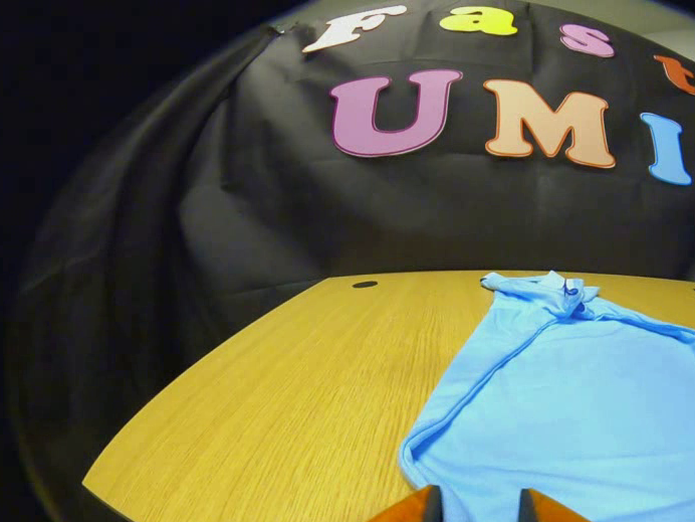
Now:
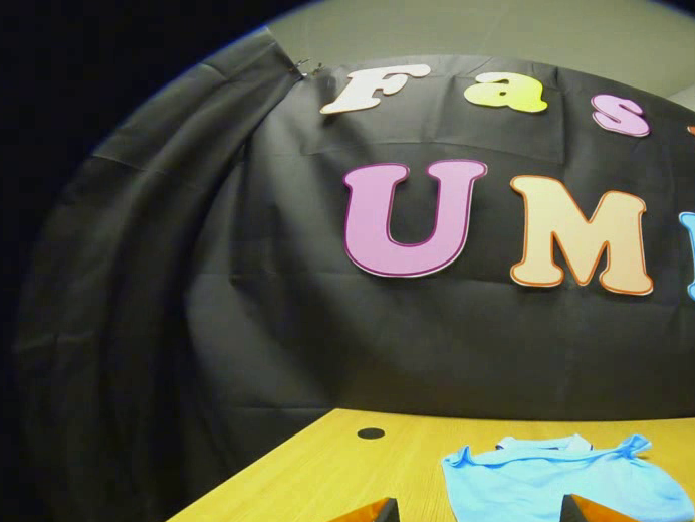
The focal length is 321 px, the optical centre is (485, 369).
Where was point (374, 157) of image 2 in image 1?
[357, 74]
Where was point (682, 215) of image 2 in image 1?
[643, 115]
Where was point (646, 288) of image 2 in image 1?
[609, 163]
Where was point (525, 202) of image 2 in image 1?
[497, 97]
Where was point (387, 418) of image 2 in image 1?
[376, 276]
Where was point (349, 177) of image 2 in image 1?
[334, 90]
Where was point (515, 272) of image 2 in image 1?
[490, 145]
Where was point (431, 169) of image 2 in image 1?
[411, 77]
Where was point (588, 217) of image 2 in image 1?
[553, 109]
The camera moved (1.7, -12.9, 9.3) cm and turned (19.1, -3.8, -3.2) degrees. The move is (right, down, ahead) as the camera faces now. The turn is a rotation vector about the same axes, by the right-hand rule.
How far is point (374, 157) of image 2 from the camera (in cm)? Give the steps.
In image 1: (357, 74)
Lens distortion: too large to triangulate
Depth ≈ 56.2 cm
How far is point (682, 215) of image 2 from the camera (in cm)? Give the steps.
In image 1: (643, 115)
Lens distortion: too large to triangulate
Depth ≈ 58.8 cm
